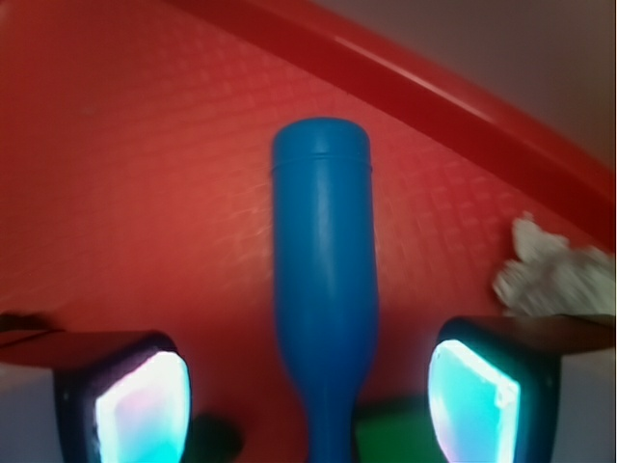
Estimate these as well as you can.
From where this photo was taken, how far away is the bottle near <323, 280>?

Somewhere near 4.1 in.

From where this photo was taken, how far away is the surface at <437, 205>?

Somewhere near 5.1 in.

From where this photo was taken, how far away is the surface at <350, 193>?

Somewhere near 4.3 in.

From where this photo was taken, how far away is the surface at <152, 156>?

Somewhere near 5.4 in.

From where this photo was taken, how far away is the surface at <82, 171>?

Somewhere near 5.4 in.

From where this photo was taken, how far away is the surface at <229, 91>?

Somewhere near 5.5 in.

